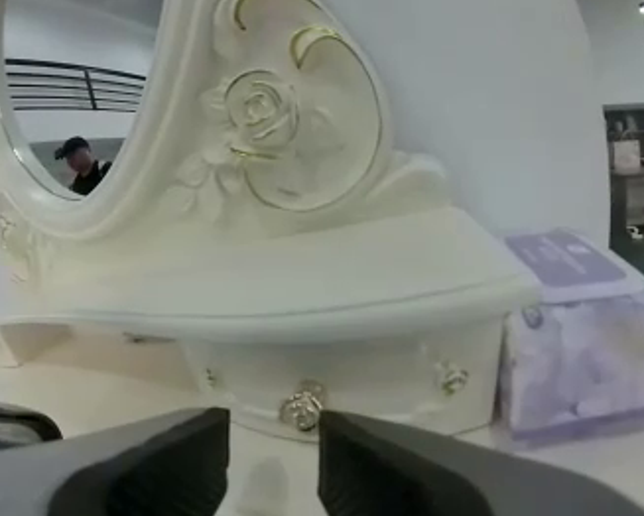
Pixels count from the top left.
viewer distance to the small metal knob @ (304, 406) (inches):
5.3
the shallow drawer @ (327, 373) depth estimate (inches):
5.2
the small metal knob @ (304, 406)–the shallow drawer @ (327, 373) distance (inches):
0.9
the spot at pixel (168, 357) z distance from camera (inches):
10.7
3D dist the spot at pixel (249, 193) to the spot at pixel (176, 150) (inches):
3.2
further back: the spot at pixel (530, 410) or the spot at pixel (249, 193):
spot at pixel (249, 193)
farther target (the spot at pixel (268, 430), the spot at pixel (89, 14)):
spot at pixel (89, 14)
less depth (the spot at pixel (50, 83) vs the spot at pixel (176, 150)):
spot at pixel (176, 150)
